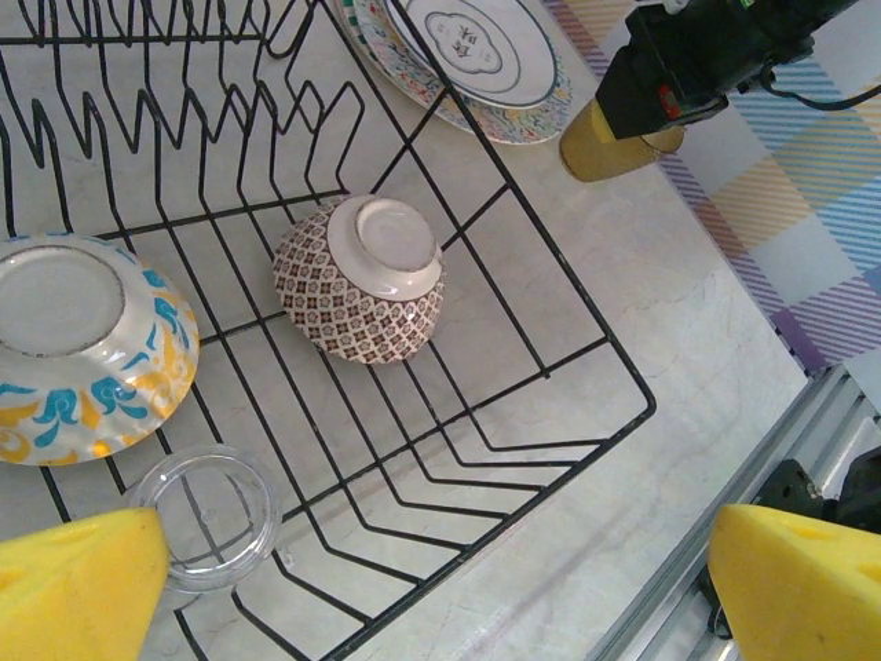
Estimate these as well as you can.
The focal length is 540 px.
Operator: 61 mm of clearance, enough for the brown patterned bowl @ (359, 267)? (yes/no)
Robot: No
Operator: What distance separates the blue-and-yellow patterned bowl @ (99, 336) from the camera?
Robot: 231 mm
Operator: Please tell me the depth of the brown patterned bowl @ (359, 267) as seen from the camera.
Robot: 308 mm
